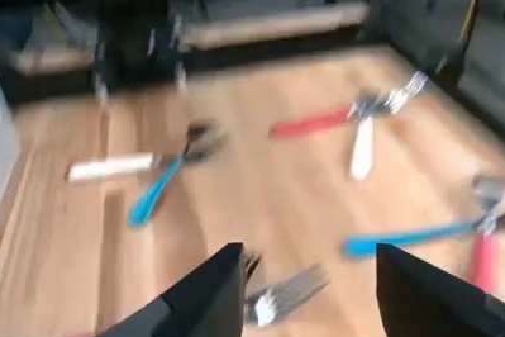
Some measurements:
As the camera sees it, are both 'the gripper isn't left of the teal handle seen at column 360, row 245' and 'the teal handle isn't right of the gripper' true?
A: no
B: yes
A: no
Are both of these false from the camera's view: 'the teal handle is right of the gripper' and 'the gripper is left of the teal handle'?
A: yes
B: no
B: no
